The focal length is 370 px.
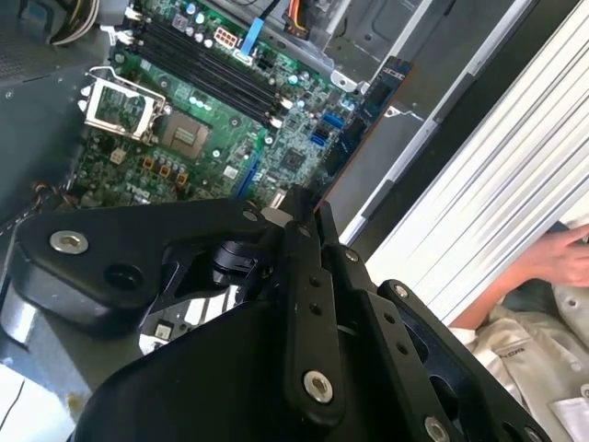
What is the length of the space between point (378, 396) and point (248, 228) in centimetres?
5.5

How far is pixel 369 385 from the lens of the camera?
0.075 m

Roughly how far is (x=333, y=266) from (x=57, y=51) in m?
0.328

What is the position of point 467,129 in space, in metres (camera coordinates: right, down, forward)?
(0.107, -0.056, 0.224)

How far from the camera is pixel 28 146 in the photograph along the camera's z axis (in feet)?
0.921

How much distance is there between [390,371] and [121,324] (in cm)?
5.3

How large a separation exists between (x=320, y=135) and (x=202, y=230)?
0.961ft

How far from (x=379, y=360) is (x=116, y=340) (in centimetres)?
5.3

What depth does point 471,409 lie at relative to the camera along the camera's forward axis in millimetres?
83

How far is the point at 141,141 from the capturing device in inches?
14.49

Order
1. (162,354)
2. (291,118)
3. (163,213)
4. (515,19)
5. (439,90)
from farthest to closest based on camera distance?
(291,118)
(439,90)
(515,19)
(163,213)
(162,354)

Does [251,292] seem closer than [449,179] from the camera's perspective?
Yes

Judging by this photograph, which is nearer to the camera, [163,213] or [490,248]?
[163,213]

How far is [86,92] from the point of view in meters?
0.322

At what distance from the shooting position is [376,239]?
25.8 cm

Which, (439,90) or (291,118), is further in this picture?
(291,118)

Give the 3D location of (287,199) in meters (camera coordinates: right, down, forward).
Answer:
(-0.003, -0.008, 0.148)

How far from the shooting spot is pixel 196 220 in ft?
0.317

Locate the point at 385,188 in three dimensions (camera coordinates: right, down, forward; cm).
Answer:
(6.1, -2.1, 24.3)

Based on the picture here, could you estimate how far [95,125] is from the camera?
34.3 cm

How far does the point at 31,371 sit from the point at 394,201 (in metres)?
0.213

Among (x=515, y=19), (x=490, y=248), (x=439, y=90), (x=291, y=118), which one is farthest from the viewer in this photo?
(x=490, y=248)

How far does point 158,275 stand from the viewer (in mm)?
75
